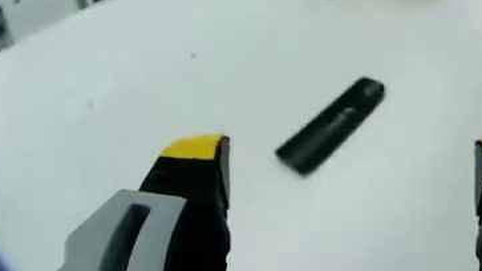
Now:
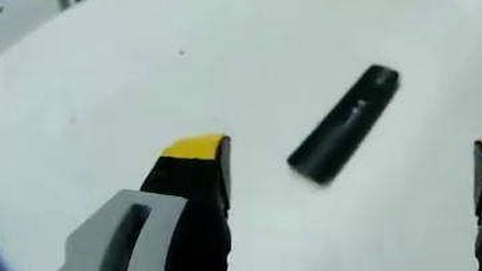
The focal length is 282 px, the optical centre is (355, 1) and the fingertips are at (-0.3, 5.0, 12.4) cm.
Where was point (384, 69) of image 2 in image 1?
[373, 82]
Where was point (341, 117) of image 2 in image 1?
[327, 120]
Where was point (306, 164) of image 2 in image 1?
[292, 157]
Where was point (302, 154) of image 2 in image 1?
[289, 148]
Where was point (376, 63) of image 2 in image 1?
[366, 76]
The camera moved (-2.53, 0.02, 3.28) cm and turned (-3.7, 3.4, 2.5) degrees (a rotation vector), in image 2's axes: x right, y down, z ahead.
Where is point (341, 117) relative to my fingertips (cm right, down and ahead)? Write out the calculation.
In image 1: (327, 120)
Lens distortion: small
Corrected for the turn = (327, 120) rotated by (3.7, -3.4, -2.5) degrees = (316, 101)
Shift in x = 316 − 341 = -25 px
Pixels from centre = 316 − 355 = -39 px
Depth = (focal length × move right − pixels from centre × move ahead) / shift = (282 × (-2.53) − (-39) × 3.28) / (-25) = (-713.46 − (-127.92)) / (-25) = -585.54 / (-25) = 23.4 cm
Right of the camera ≈ -1.3 cm
Down from the camera ≈ 10.3 cm
From the fingertips = (right, down, depth) − fingertips = (-1.3, 10.3, 23.4) − (-0.3, 5.0, 12.4) = (-1.0, 5.3, 11.0) cm
Would the fingertips close on that exact spot? no
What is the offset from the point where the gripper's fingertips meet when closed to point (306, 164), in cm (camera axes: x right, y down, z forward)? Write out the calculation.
In image 1: (292, 157)
Lens distortion: too large to triangulate
Estimated depth ≈ 19.6 cm
Right of the camera ≈ -4.0 cm
Down from the camera ≈ 13.0 cm
From the fingertips = (right, down, depth) − fingertips = (-4.0, 13.0, 19.6) − (-0.3, 5.0, 12.4) = (-3.7, 8.0, 7.2) cm
Would the fingertips close on that exact spot? no
